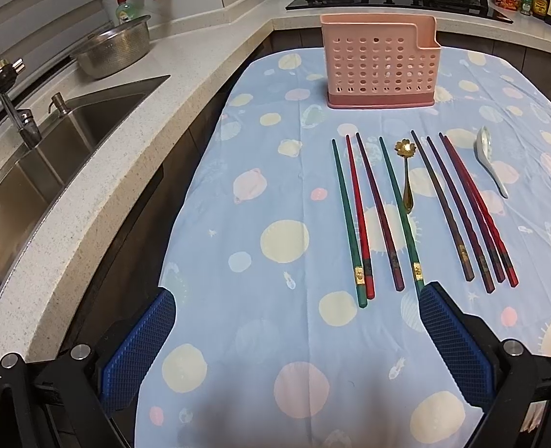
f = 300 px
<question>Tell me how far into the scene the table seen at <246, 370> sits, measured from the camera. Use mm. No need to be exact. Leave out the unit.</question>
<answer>234</answer>
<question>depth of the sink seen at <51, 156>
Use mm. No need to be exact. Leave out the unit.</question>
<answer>597</answer>
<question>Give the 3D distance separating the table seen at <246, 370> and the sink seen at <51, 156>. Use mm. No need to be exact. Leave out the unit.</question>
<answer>721</answer>
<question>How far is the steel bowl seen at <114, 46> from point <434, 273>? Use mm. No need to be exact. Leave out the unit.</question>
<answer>872</answer>
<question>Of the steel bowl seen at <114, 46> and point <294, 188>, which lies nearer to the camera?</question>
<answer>point <294, 188></answer>
